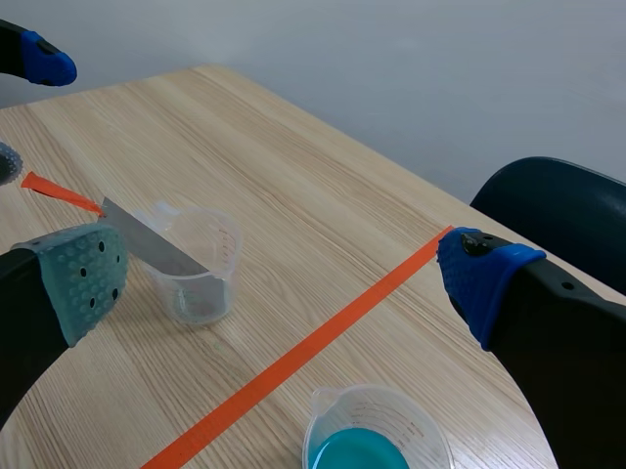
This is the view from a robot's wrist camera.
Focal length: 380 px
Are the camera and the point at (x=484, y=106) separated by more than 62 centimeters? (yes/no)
yes
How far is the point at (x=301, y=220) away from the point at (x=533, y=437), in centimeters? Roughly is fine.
approx. 34 centimeters
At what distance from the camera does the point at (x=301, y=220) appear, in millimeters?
approx. 513 millimeters
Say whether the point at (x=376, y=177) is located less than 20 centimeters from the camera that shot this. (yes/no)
no
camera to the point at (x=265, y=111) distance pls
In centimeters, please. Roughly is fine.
approx. 73 centimeters
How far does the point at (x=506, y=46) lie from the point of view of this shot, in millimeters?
approx. 931 millimeters
